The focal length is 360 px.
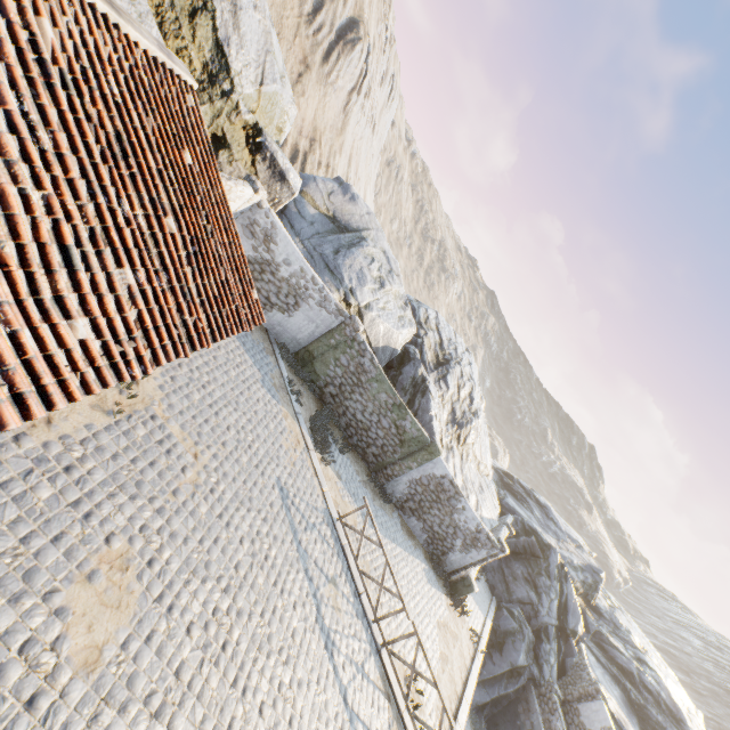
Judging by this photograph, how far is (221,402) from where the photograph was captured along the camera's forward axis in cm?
984

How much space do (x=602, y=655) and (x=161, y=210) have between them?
37211mm

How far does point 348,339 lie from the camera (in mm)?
14766

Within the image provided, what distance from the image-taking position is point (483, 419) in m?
32.7

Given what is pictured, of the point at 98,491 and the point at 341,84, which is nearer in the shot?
the point at 98,491

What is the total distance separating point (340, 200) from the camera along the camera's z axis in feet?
60.3

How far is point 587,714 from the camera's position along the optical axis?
18.7m

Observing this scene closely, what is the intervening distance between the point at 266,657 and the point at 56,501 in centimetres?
474

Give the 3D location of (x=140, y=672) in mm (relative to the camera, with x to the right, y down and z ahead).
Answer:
(-3159, 4333, 5145)

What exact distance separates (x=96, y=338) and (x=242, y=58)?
12.5m

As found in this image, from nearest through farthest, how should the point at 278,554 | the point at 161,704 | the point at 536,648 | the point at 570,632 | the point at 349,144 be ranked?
the point at 161,704, the point at 278,554, the point at 536,648, the point at 570,632, the point at 349,144

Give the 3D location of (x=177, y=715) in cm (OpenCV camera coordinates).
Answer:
(-270, 504, 525)

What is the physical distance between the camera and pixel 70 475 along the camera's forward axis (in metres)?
5.69

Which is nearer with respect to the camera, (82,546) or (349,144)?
(82,546)

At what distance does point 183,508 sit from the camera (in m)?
7.11

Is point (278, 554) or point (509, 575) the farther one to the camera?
point (509, 575)

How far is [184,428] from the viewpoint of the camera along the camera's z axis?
8.20 metres

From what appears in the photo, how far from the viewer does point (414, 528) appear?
55.1 ft

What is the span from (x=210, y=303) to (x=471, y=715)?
991 inches

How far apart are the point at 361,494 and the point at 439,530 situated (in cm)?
503

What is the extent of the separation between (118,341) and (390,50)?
79563 mm

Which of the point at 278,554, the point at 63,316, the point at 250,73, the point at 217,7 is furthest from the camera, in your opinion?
the point at 250,73

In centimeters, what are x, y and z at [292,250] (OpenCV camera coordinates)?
(-265, -419, 1334)
